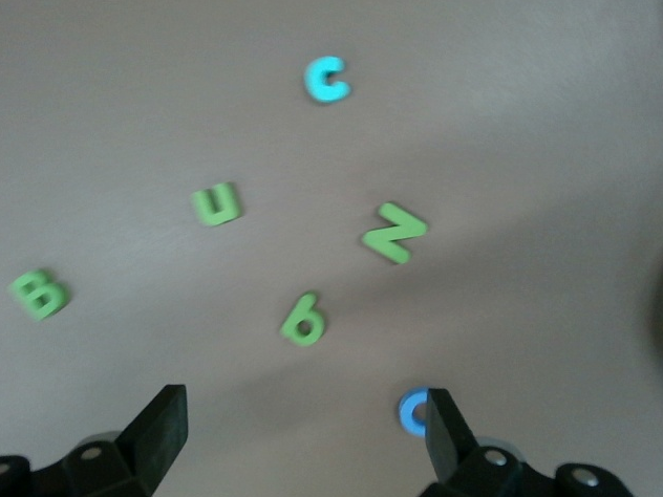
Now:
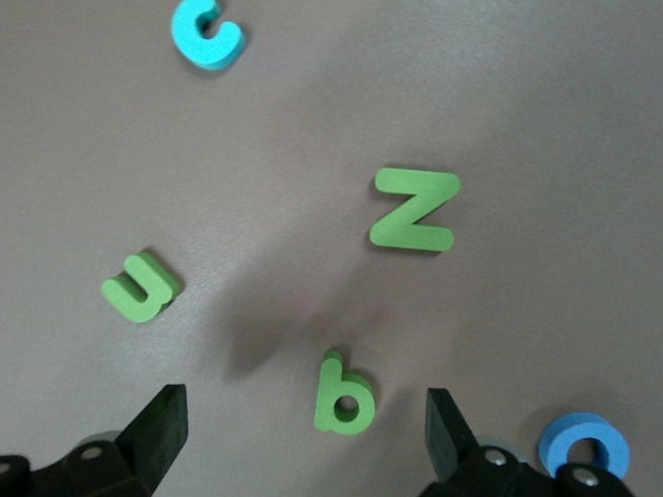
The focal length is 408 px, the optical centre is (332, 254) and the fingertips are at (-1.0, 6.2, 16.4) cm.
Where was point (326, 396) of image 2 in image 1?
[294, 317]
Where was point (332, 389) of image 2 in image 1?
[300, 314]
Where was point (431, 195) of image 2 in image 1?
[408, 230]
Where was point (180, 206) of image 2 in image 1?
[261, 166]
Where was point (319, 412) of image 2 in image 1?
[286, 325]
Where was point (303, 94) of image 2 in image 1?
[367, 138]
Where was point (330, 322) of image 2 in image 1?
[316, 276]
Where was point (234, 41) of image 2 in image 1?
[341, 92]
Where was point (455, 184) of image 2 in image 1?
[423, 229]
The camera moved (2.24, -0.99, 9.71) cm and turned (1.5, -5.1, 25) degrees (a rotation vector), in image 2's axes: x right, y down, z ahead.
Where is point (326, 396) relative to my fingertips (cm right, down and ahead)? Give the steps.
Same point in image 1: (294, 317)
Lens distortion: small
Without the rotation = (294, 317) rotated by (-1.5, 5.1, -25) degrees = (362, 330)
Shift in y = 330 - 396 = -66 px
Pixels from centre = 330 - 254 = 76 px
Depth = (focal length × move down - pixels from centre × move ahead) / shift = (408 × (-0.99) - 76 × 9.71) / (-66) = (-403.92 - 737.96) / (-66) = -1141.88 / (-66) = 17.3 cm
Right of the camera = (x - centre x) × depth / focal length = (326 - 332) × 17.3 / 408 = -0.3 cm
Down from the camera = (y - centre y) × depth / focal length = (396 - 254) × 17.3 / 408 = 6.0 cm
From the fingertips = (right, down, depth) - fingertips = (-0.3, 6.0, 17.3) - (-1.0, 6.2, 16.4) = (0.7, -0.2, 0.9) cm
Between the fingers? maybe
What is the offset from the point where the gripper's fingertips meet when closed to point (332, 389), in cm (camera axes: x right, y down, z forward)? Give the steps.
Same point in image 1: (300, 314)
Lens distortion: small
Without the rotation = (300, 314) rotated by (-1.5, 5.1, -25) degrees = (366, 325)
Shift in y = 325 - 389 = -64 px
Pixels from centre = 325 - 254 = 71 px
Depth = (focal length × move down - pixels from centre × move ahead) / shift = (408 × (-0.99) - 71 × 9.71) / (-64) = (-403.92 - 689.41) / (-64) = -1093.33 / (-64) = 17.1 cm
Right of the camera = (x - centre x) × depth / focal length = (332 - 332) × 17.1 / 408 = 0.0 cm
Down from the camera = (y - centre y) × depth / focal length = (389 - 254) × 17.1 / 408 = 5.7 cm
From the fingertips = (right, down, depth) - fingertips = (0.0, 5.7, 17.1) - (-1.0, 6.2, 16.4) = (1.0, -0.5, 0.7) cm
Between the fingers? maybe
